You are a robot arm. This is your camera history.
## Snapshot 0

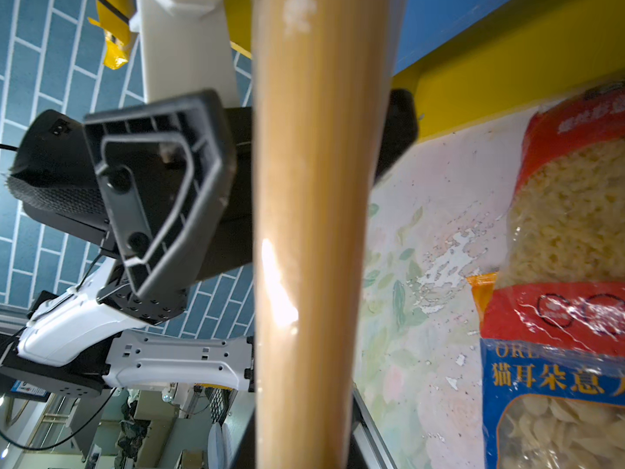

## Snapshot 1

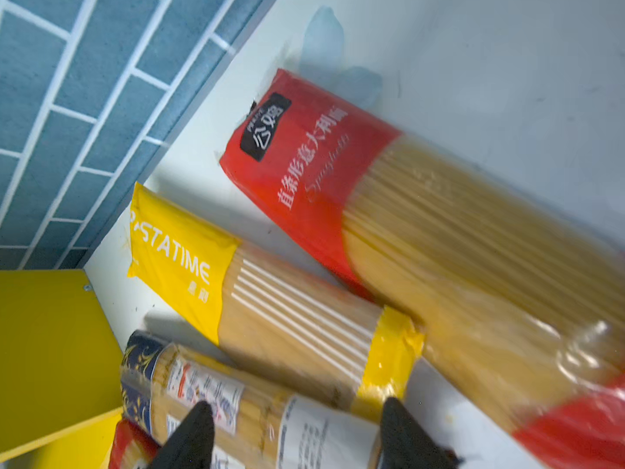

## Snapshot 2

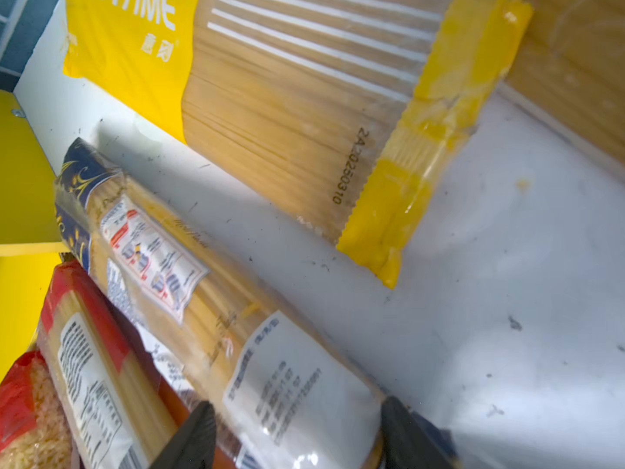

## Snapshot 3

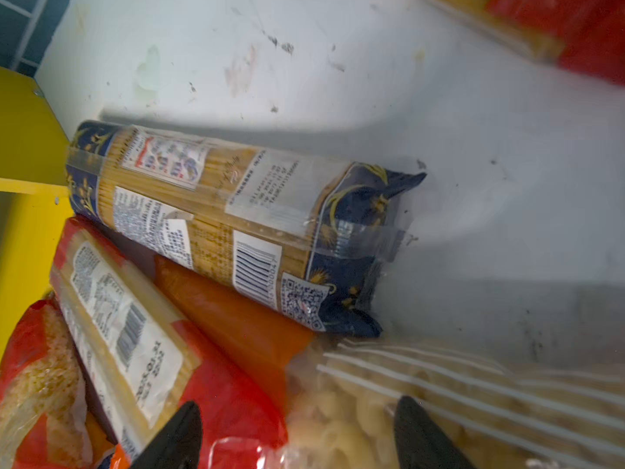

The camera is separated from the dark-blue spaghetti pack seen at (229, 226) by 142 mm.
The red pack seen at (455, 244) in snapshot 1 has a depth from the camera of 131 mm.
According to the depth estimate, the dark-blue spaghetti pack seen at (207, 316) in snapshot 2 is 107 mm from the camera.
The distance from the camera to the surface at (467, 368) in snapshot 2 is 118 mm.
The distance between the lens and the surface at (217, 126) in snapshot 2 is 134 mm.
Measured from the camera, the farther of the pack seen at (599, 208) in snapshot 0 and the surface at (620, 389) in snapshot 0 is the pack seen at (599, 208) in snapshot 0.
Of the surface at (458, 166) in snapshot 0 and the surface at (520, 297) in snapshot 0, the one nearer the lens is the surface at (520, 297) in snapshot 0.
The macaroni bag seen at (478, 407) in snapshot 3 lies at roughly 86 mm from the camera.
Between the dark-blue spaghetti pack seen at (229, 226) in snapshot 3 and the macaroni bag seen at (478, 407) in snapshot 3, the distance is 115 mm.
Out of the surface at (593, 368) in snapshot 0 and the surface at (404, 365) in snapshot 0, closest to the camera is the surface at (593, 368) in snapshot 0.
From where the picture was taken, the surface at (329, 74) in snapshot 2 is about 107 mm away.
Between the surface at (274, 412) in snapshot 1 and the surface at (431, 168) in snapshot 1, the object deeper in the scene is the surface at (274, 412) in snapshot 1.
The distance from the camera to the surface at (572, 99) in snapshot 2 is 95 mm.
